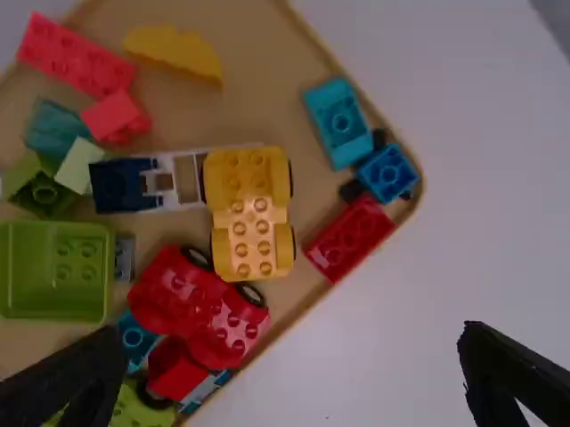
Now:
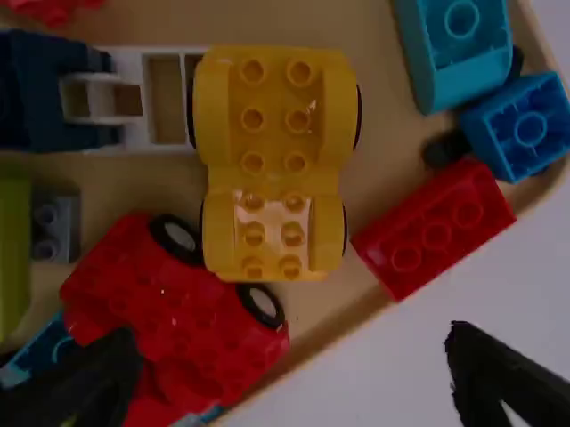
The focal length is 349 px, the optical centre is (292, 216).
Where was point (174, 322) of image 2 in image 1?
[197, 310]
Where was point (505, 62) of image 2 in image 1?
[369, 141]
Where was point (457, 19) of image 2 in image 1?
[339, 122]
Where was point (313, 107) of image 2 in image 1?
[266, 177]
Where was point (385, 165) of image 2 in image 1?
[317, 203]
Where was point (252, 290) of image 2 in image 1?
[244, 287]
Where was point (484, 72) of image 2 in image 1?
[358, 147]
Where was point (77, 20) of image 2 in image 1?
[133, 141]
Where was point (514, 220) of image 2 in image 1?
[395, 226]
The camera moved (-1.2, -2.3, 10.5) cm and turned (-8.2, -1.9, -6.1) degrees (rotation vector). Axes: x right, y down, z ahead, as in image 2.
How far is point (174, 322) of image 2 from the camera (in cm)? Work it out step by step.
In image 1: (197, 310)
Lens distortion: small
With the camera's turn undone = (197, 310) rotated by (8.2, 1.9, 6.1) degrees = (205, 248)
Shift in y = 248 − 322 = -74 px
Pixels from centre = 248 − 216 = 32 px
Depth = (focal length × move down − pixels from centre × move ahead) ÷ shift = (349 × (-2.3) − 32 × 10.5) ÷ (-74) = (-802.7 − 336) ÷ (-74) = -1138.7 ÷ (-74) = 15.4 cm
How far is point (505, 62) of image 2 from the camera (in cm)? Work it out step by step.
In image 1: (369, 141)
Lens distortion: small
With the camera's turn undone = (369, 141) rotated by (8.2, 1.9, 6.1) degrees = (395, 96)
Shift in x = 395 − 505 = -110 px
Pixels from centre = 395 − 292 = 103 px
Depth = (focal length × move right − pixels from centre × move ahead) ÷ shift = (349 × (-1.2) − 103 × 10.5) ÷ (-110) = (-418.8 − 1081.5) ÷ (-110) = -1500.3 ÷ (-110) = 13.6 cm
